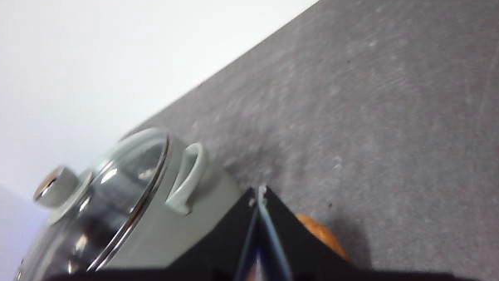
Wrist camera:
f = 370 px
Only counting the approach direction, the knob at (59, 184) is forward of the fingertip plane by 8 in.
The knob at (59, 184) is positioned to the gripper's left.
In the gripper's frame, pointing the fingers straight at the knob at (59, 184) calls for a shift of 8 in left and 5 in down.
